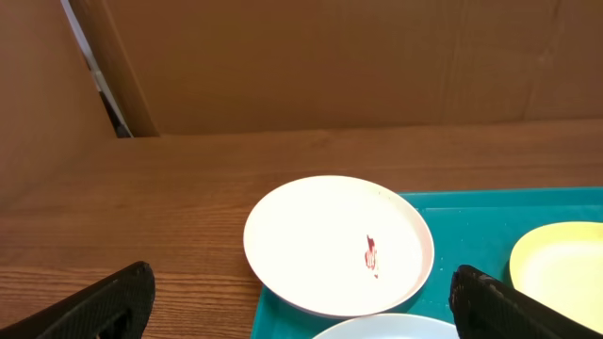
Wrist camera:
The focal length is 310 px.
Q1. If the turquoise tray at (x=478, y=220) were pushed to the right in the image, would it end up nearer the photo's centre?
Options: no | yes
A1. no

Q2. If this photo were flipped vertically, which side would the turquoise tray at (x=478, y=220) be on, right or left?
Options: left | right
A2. right

